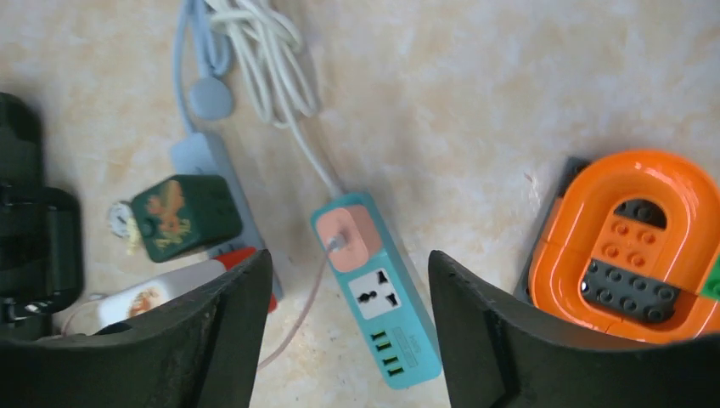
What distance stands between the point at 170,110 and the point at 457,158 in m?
0.287

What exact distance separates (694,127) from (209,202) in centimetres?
35.7

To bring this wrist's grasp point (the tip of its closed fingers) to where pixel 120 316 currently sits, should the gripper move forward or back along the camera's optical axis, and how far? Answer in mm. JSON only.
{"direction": "forward", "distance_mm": 67}

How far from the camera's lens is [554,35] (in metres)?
0.272

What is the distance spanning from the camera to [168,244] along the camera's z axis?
0.903ft

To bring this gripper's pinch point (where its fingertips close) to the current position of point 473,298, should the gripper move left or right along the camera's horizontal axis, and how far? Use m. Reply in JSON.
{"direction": "right", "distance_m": 0.033}

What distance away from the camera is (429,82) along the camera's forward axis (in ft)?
0.981

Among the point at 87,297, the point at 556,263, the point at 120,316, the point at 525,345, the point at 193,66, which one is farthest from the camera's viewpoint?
the point at 87,297

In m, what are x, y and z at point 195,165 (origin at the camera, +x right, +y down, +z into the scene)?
(-0.150, -0.037, 0.333)

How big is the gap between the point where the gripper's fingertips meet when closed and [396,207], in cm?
17.0

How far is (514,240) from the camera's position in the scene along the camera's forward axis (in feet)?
0.951

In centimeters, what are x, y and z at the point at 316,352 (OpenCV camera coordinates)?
(-4.1, 13.7, 34.4)

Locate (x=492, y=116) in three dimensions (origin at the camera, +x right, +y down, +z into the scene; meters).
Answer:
(0.104, -0.070, 0.288)

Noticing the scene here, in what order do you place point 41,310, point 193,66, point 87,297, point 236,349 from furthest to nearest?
point 87,297 → point 41,310 → point 193,66 → point 236,349

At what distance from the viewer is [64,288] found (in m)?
0.400

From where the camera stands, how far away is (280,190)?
0.343 metres

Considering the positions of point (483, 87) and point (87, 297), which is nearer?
point (483, 87)

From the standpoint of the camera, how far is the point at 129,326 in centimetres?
7.4

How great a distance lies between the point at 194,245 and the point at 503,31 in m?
0.286

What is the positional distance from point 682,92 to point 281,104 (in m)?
0.298

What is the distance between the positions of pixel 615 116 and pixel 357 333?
27.0 centimetres

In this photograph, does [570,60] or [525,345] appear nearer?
[525,345]

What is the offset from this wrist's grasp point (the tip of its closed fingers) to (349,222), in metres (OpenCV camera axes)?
(-0.004, -0.010, 0.103)

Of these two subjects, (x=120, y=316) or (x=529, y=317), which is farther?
(x=120, y=316)

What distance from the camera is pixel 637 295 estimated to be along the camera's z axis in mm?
260

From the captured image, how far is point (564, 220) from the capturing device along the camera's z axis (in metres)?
0.255

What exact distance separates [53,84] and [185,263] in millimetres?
261
